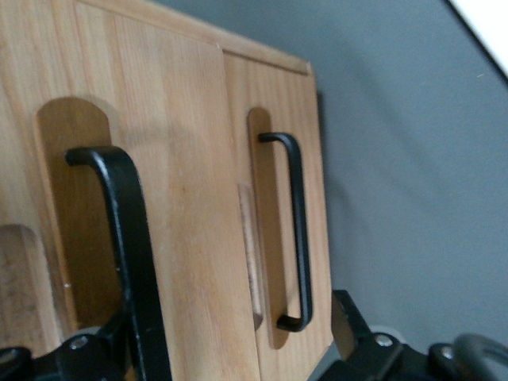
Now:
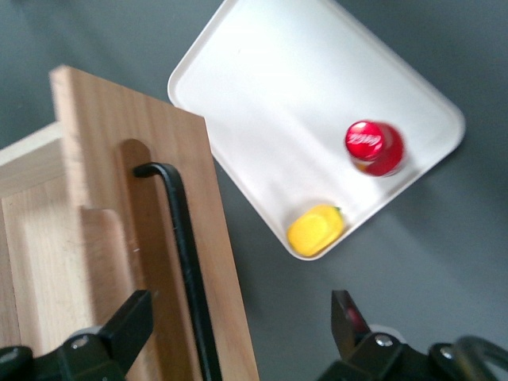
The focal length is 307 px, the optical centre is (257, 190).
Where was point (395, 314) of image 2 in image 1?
out of view
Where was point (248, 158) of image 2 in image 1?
out of view
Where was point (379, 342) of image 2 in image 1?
on the gripper
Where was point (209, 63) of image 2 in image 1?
out of view
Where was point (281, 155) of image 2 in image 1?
out of view
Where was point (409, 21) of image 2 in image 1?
out of view
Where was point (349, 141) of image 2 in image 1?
out of view
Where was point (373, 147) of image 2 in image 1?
out of view
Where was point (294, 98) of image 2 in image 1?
out of view
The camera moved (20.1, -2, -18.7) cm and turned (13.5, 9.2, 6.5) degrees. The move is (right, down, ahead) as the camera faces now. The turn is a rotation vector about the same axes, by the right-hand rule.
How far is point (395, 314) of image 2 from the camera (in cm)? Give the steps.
Match in image 1: out of view, so can't triangulate
Depth ≈ 38.8 cm
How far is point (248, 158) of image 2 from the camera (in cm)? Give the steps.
Match in image 1: out of view, so can't triangulate
Depth ≈ 46.9 cm
